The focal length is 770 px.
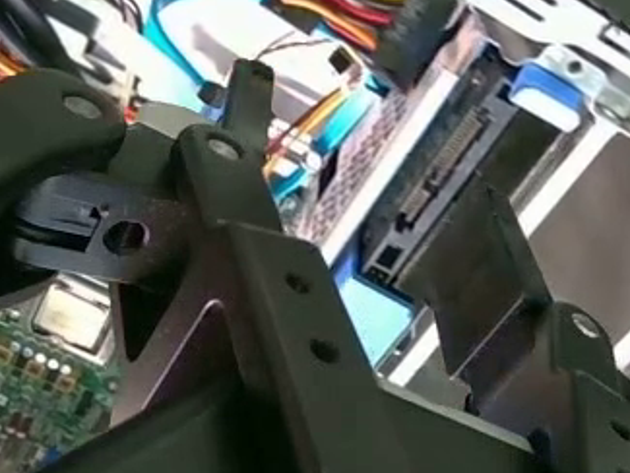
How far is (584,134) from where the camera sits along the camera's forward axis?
191 mm

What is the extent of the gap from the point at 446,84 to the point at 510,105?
17 millimetres

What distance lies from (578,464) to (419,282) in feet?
0.421

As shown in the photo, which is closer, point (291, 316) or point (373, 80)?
point (291, 316)

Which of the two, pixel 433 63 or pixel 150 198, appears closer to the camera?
pixel 150 198

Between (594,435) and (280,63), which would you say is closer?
(594,435)

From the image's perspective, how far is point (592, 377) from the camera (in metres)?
0.110

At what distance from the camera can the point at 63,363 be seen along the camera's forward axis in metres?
0.418

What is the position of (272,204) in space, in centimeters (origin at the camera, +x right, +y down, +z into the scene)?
(-0.6, -0.4, 10.7)

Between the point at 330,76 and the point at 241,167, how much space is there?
241 millimetres

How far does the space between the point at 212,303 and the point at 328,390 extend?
0.069ft

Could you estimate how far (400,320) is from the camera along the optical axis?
8.53 inches

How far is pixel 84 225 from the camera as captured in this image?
0.333 feet

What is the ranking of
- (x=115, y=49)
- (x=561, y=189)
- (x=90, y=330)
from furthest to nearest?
(x=90, y=330)
(x=115, y=49)
(x=561, y=189)

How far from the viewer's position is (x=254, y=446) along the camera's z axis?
0.245 feet

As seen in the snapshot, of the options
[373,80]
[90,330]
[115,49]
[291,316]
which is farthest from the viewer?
[90,330]

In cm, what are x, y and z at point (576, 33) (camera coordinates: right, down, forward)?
(5.6, -4.4, 16.3)

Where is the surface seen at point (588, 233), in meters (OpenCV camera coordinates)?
(0.104, -0.001, 0.293)

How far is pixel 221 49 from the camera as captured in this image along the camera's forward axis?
34.3 centimetres

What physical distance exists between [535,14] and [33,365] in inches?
13.60

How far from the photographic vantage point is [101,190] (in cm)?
9.9

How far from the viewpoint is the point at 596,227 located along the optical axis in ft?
0.947

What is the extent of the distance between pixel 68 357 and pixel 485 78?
303 millimetres
